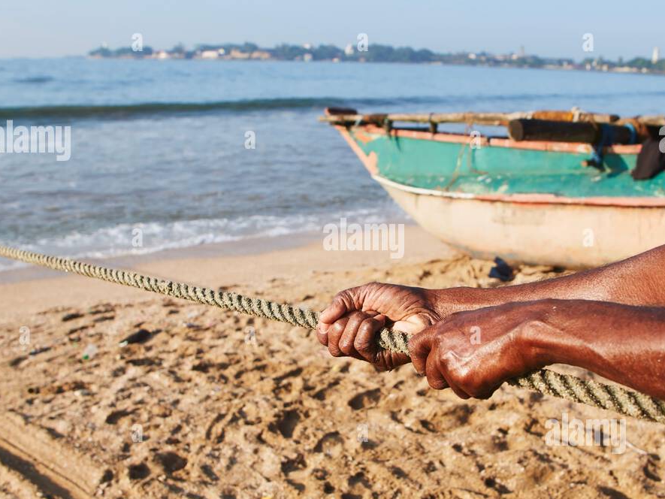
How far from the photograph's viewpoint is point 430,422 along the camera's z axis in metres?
4.26

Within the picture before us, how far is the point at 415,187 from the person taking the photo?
796cm

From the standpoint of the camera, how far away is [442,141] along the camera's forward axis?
7858 mm

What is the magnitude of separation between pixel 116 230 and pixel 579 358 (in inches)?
370

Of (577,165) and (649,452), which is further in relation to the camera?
(577,165)

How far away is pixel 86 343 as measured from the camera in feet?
18.8

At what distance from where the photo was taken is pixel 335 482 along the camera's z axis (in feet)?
12.1

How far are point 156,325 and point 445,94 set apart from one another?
36022 mm

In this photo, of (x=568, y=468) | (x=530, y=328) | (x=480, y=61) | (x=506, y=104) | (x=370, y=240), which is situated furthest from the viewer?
(x=480, y=61)

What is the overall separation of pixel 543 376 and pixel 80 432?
3.43 metres

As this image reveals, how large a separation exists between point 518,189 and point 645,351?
602 cm

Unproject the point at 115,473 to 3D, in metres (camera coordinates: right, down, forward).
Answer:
(-1.11, 1.15, 3.84)

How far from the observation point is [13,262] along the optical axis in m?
8.44

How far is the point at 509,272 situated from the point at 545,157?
45.8 inches

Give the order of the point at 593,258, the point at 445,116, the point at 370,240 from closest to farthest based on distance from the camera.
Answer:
1. the point at 593,258
2. the point at 445,116
3. the point at 370,240

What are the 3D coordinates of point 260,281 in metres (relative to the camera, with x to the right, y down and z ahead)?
(-0.74, 0.33, 7.77)

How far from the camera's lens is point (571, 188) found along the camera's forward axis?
691cm

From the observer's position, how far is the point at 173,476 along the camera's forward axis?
3815mm

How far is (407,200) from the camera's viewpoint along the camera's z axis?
810cm

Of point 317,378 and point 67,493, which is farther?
point 317,378

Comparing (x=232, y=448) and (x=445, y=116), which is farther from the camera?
(x=445, y=116)

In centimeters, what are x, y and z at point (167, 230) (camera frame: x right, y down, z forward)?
(-221, -26, 1022)

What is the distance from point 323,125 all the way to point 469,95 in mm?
18994
